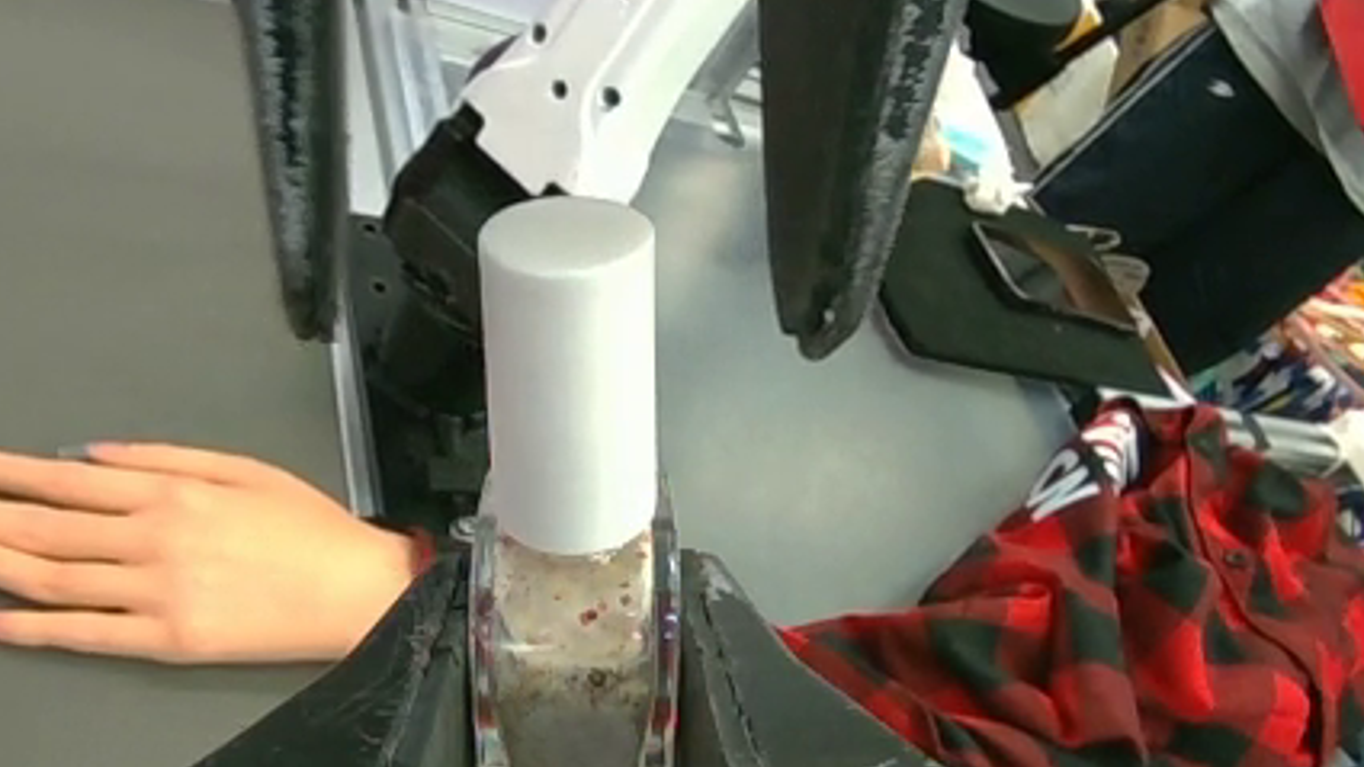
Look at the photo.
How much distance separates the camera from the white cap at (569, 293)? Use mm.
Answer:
I'd estimate 104 mm.
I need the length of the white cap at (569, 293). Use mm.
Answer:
Probably 33 mm.
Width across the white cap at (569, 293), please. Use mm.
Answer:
The white cap at (569, 293): about 15 mm.
